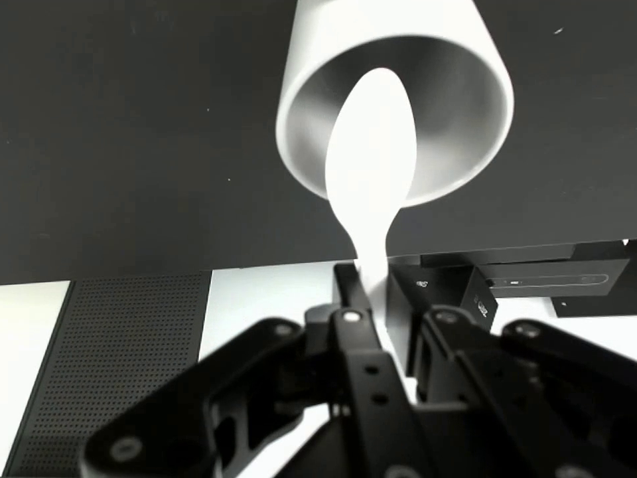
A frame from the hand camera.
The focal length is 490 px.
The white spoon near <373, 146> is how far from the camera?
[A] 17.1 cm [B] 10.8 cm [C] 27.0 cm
[A]
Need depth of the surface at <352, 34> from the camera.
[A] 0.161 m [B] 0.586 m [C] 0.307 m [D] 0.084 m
[A]
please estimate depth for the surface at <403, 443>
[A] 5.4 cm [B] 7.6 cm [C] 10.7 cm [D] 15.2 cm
[B]
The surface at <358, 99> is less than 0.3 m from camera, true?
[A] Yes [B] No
[A]
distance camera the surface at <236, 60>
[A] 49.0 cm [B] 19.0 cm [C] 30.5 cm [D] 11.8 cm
[C]
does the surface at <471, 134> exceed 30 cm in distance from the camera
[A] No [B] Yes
[A]
